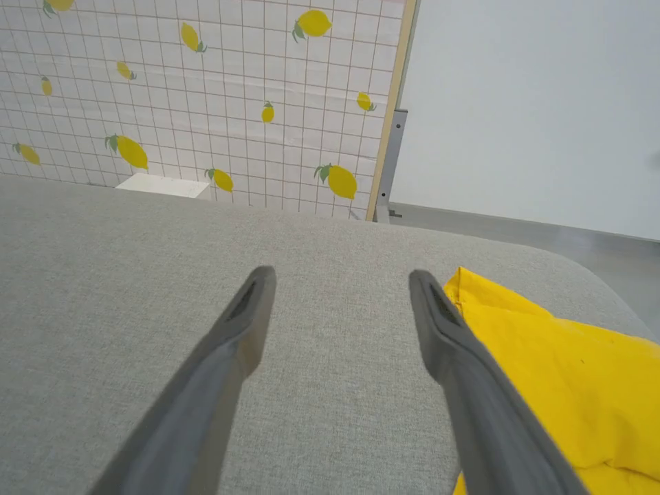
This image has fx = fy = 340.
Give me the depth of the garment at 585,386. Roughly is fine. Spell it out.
Twenty-three centimetres

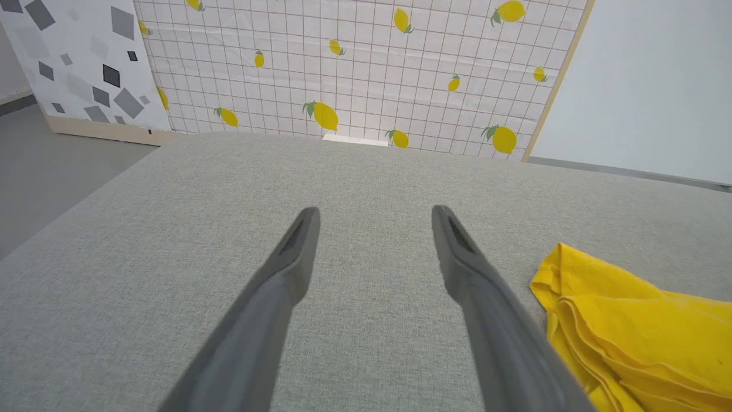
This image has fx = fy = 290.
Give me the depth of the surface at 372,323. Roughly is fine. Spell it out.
Twenty-one centimetres

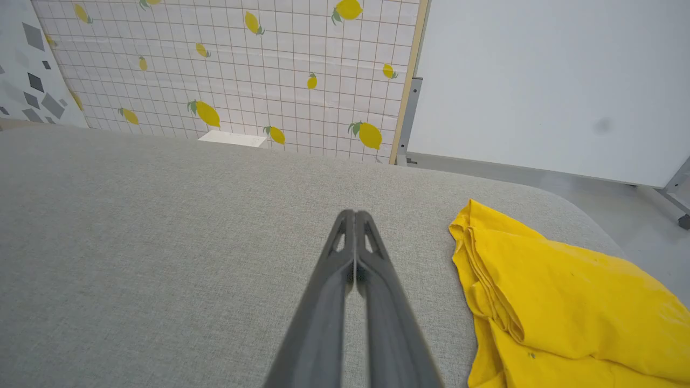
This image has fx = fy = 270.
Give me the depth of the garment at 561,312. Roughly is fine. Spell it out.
Twenty-one centimetres

